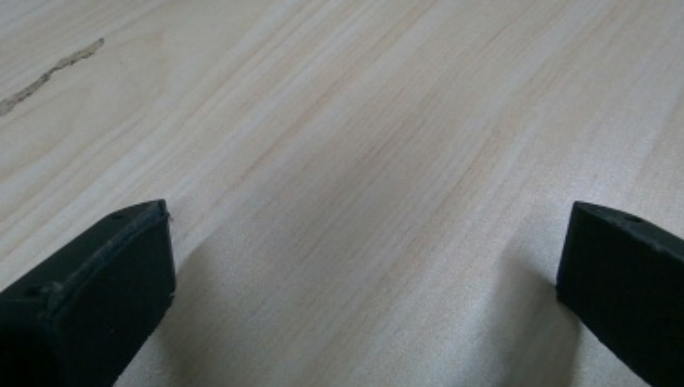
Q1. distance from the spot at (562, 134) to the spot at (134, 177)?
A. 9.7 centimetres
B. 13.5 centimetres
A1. B

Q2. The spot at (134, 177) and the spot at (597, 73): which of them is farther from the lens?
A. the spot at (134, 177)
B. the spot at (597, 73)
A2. B

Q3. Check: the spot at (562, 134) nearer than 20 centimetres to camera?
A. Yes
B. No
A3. A

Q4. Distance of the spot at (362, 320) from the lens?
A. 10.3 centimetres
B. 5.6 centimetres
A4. A

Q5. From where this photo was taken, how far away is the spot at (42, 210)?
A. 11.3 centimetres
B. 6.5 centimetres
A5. A

